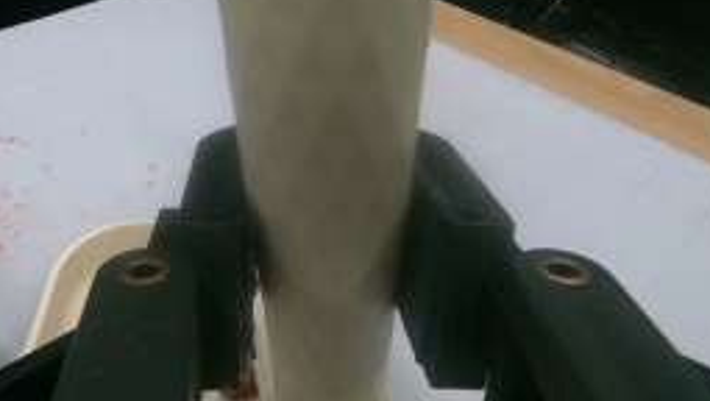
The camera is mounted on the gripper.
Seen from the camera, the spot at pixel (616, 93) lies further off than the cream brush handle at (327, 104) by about 0.37 metres.
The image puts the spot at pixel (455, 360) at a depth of 0.09 metres.
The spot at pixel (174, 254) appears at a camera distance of 0.07 metres.
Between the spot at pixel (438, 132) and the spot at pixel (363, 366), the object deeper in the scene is the spot at pixel (438, 132).
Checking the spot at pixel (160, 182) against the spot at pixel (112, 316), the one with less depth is the spot at pixel (112, 316).
